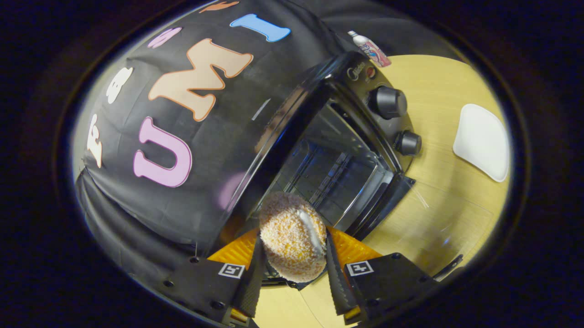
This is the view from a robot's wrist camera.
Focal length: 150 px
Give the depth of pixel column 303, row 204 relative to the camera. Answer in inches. 4.8 inches
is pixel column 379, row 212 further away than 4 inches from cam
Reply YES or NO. YES
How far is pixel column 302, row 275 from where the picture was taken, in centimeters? 8.8 centimeters
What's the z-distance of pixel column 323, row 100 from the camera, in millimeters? 86 millimeters
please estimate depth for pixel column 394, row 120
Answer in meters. 0.116 meters
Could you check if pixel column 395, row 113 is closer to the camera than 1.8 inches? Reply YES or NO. NO
